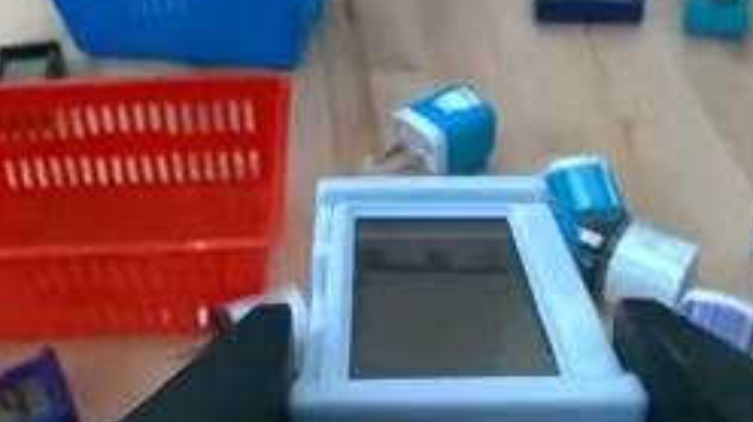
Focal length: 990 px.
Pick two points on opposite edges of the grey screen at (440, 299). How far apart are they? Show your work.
True span ≈ 2.0 cm
Opposite edges: (353, 299), (532, 299)
Span in the image = 532 - 353 = 179 px
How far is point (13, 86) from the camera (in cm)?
42.4
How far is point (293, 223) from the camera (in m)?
0.44
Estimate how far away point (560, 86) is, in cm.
52.0
